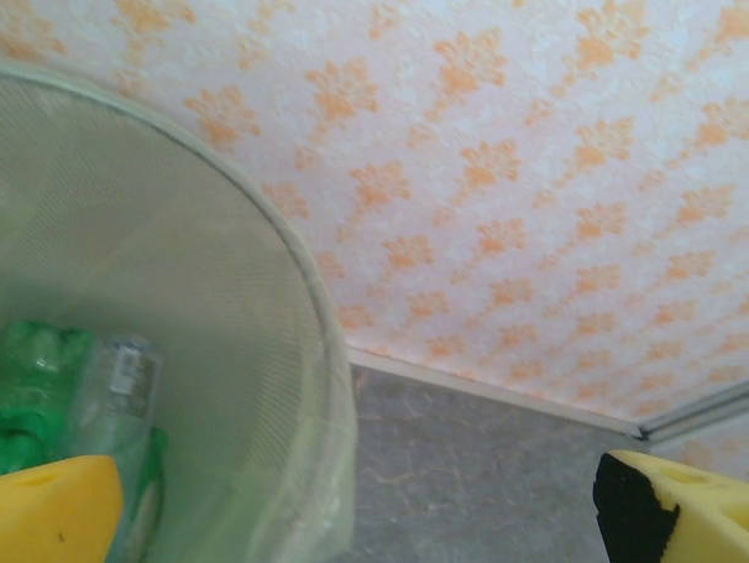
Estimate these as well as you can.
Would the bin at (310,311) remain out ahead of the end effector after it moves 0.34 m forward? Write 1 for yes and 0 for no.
0
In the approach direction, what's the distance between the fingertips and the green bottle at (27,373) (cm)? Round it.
19
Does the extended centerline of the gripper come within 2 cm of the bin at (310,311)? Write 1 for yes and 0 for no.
0
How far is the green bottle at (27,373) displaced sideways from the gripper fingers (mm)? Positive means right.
-215
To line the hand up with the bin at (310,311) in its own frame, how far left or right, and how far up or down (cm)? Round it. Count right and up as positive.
-2, -4
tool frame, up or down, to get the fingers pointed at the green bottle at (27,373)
down
